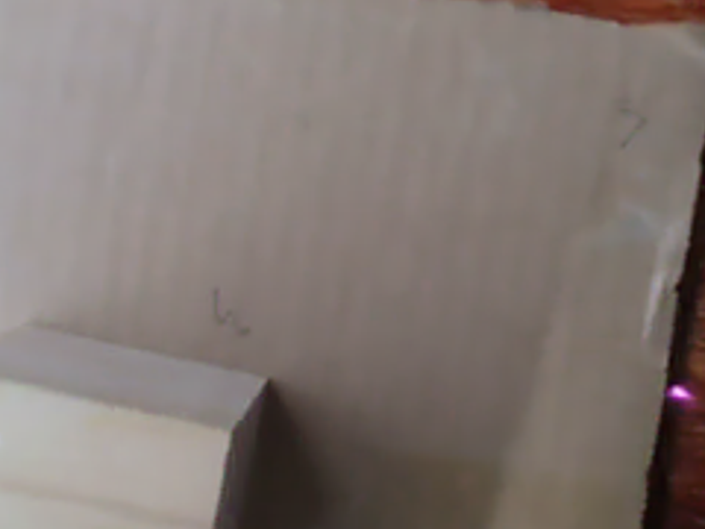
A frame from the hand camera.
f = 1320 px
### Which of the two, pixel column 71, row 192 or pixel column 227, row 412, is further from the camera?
pixel column 71, row 192

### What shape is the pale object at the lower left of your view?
It is a box-like block with flat faces and straight edges.

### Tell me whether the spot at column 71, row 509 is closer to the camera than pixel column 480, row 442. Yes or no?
yes

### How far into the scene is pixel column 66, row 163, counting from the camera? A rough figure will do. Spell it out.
thirty-one centimetres

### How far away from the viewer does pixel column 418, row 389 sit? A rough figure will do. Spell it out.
thirty centimetres

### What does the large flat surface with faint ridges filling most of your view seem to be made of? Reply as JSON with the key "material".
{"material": "cardboard"}

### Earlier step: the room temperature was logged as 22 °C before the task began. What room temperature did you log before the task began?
The logged room temperature was 22 °C.

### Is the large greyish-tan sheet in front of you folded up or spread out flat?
The sheet is spread out flat.

